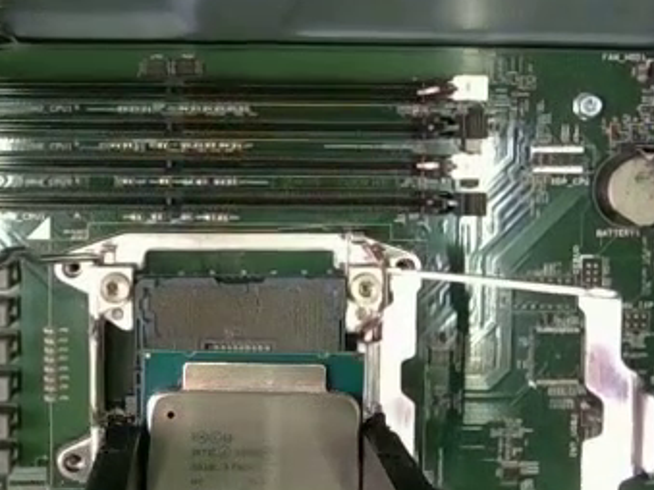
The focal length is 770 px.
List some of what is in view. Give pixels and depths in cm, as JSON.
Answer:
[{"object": "open socket", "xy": [240, 305], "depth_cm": 21.7}, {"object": "coin battery", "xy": [635, 186], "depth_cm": 23.1}, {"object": "thin socket lever", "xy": [506, 284], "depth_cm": 23.0}, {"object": "cpu", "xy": [253, 483], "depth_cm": 15.3}]

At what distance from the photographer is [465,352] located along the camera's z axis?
23.4 centimetres

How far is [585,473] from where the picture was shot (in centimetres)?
19.3

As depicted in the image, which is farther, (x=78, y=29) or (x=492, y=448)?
(x=492, y=448)

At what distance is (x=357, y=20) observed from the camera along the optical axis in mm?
196

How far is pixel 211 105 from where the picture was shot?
21.2 centimetres

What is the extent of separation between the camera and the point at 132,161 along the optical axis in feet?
0.688

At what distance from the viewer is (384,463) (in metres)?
0.140

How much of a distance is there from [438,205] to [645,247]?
65 millimetres

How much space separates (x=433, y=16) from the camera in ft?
0.628

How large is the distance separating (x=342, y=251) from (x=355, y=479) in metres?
0.080

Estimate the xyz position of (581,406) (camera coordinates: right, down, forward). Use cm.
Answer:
(7.3, 4.6, 23.8)

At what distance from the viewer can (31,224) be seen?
0.208m

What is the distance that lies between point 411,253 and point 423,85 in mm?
48

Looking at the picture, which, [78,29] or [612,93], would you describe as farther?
[612,93]

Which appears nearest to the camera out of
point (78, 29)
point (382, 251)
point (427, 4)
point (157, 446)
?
point (157, 446)

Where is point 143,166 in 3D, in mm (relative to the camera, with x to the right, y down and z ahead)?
(-52, -22, 210)

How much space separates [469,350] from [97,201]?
0.116 m
